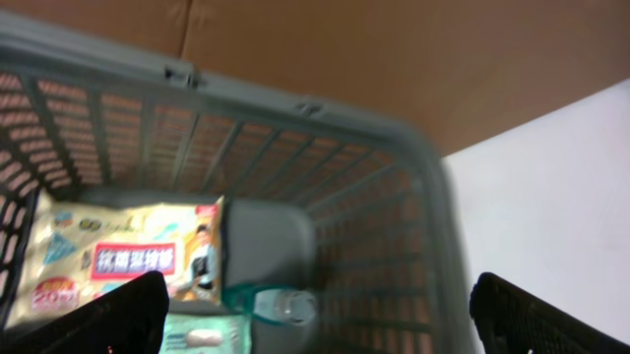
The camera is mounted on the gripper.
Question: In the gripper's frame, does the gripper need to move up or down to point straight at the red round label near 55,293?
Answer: down

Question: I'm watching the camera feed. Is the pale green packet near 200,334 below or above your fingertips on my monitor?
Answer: Below.

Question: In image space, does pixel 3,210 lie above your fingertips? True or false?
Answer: True.

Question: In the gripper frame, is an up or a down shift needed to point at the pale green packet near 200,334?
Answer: down

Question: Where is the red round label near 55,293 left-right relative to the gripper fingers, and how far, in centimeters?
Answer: left 26.2

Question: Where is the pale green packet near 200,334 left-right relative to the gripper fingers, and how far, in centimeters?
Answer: left 13.7

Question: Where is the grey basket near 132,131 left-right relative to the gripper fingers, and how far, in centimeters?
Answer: left 16.6

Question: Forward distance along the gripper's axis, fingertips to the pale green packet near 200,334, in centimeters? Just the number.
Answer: 18.1

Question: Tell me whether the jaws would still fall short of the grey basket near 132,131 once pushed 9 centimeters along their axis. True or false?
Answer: True.

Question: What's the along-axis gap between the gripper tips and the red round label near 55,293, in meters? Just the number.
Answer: 0.162

